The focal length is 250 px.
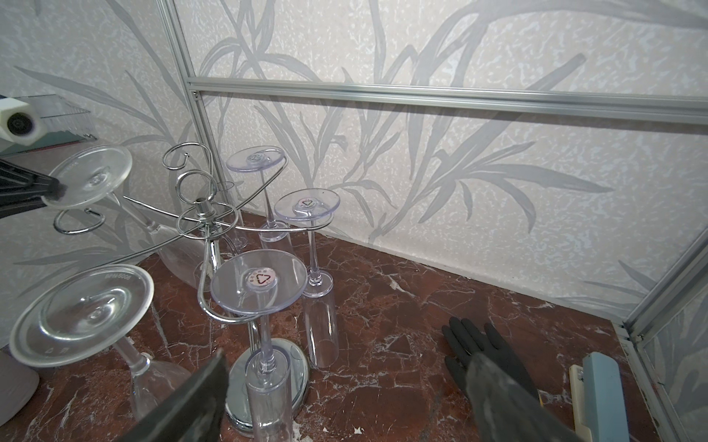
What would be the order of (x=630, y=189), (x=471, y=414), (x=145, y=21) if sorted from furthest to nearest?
(x=145, y=21)
(x=630, y=189)
(x=471, y=414)

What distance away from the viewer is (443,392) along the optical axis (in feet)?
1.381

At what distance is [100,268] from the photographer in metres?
0.189

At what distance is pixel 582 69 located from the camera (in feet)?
1.323

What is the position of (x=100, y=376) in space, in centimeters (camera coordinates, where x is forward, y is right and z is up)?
(45.4, -44.8, -26.4)

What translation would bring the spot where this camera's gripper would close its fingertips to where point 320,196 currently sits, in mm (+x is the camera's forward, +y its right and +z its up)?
(189, -27, 79)

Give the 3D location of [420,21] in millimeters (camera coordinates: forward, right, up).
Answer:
(465, 142, 353)

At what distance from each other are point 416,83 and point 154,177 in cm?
77.2

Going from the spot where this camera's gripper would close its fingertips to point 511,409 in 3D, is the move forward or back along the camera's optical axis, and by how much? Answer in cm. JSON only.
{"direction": "back", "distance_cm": 2.6}

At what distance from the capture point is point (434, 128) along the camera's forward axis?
1.775 ft

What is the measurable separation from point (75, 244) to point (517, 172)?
1.047 meters

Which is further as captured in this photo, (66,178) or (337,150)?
(337,150)

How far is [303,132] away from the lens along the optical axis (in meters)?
0.692

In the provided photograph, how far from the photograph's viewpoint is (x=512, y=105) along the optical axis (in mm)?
431

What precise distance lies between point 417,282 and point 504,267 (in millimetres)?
220

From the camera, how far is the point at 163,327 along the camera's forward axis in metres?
0.532

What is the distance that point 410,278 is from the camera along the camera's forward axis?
0.625m

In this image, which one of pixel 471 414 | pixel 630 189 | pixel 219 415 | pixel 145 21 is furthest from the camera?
pixel 145 21

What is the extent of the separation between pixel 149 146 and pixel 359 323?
0.747 metres

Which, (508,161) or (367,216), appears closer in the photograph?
(508,161)

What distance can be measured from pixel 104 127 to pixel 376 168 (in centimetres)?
69.1

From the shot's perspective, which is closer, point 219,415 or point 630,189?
point 219,415

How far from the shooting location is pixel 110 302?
0.580 feet

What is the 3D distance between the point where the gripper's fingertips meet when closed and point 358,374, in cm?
40.8

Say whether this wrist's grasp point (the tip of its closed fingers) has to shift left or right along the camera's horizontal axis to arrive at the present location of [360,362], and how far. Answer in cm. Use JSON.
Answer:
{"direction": "right", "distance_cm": 3.1}

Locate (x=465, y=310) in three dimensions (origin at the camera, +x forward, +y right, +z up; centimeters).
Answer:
(54.8, 26.7, -18.1)

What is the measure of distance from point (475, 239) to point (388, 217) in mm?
226
